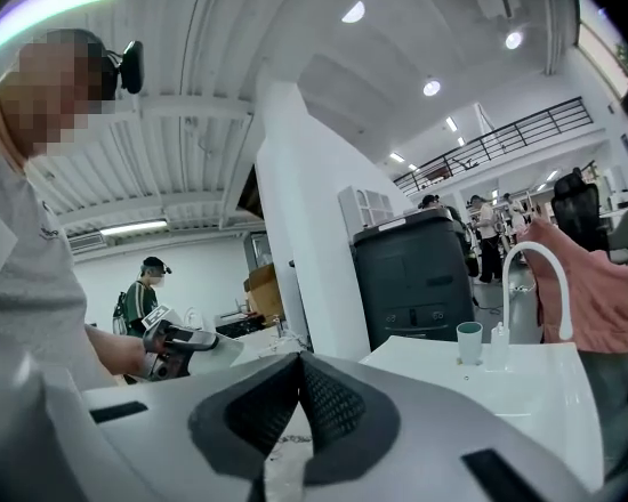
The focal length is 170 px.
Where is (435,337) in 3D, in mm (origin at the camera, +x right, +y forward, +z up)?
(579, 666, -392)

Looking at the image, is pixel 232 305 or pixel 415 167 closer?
pixel 232 305

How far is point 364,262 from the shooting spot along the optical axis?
918 millimetres

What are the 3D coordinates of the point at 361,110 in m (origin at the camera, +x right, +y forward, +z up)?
(1.042, 3.159, 3.041)

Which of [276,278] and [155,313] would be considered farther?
[276,278]

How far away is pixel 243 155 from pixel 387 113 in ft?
12.713

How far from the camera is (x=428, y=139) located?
178.16 inches

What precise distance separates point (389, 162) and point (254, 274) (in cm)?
593.8

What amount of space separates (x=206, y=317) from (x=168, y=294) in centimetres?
94.7

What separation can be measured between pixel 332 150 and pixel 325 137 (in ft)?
0.817

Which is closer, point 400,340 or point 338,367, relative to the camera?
point 338,367

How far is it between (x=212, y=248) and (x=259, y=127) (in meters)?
3.028

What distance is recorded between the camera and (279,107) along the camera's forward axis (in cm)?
93.7

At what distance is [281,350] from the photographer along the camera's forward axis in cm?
87.9

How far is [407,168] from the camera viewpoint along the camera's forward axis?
17.649 ft

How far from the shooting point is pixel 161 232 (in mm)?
3036

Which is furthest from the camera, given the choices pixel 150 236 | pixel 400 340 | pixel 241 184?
pixel 150 236

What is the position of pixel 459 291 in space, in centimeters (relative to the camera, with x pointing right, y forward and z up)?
(64.4, 62.8, -16.5)

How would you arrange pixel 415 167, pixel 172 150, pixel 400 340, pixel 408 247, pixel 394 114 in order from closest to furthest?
pixel 400 340
pixel 408 247
pixel 172 150
pixel 394 114
pixel 415 167

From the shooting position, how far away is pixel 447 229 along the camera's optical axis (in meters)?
0.679

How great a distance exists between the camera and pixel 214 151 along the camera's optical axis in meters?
1.773

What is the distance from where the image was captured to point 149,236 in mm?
2848

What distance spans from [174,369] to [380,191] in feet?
10.889
